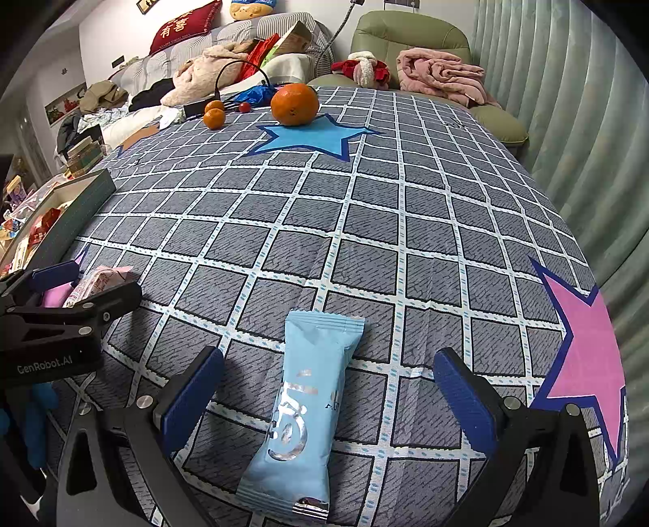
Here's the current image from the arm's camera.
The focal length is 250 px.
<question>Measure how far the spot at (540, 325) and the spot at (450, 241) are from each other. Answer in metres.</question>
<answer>~0.09 metres.</answer>
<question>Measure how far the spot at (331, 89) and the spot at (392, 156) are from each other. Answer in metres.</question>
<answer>~0.36 metres.</answer>
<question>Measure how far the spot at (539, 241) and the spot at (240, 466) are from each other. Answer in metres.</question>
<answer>~0.27 metres.</answer>
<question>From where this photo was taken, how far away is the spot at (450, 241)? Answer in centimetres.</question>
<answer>~16 centimetres.</answer>
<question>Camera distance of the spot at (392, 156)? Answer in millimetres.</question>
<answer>~231 millimetres.</answer>
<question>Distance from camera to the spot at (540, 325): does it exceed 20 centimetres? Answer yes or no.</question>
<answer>No.</answer>
